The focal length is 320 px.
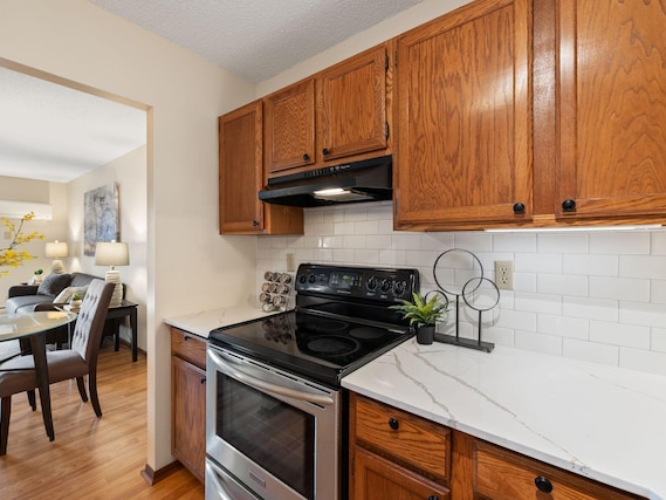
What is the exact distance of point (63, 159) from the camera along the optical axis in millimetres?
4393

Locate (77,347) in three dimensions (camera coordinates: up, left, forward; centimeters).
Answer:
(-76, 200, 256)

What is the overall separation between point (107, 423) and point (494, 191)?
2.98m

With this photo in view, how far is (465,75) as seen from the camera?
1111 mm

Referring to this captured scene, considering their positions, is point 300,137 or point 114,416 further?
point 114,416

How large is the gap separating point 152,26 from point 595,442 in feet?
8.05

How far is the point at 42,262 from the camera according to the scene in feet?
19.0

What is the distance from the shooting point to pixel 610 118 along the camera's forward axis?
85 cm

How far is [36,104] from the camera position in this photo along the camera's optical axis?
2.71 metres

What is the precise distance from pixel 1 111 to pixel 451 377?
13.3 feet

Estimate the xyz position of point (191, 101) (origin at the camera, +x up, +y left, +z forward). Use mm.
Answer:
(906, 861, 1972)

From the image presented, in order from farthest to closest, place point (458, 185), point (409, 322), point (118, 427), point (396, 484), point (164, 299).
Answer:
point (118, 427), point (164, 299), point (409, 322), point (458, 185), point (396, 484)

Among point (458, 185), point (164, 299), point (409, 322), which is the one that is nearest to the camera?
point (458, 185)

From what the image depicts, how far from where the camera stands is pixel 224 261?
2.16 m

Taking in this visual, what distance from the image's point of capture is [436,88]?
1.18 meters

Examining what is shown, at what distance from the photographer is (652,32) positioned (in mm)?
799

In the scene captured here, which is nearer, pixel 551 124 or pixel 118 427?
pixel 551 124

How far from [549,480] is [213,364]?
132 cm

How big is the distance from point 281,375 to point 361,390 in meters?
0.36

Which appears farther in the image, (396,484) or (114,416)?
(114,416)

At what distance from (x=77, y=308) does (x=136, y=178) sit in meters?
1.58

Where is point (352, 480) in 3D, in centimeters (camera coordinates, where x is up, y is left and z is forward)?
(-74, -7, 103)

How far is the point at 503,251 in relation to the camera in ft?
4.36
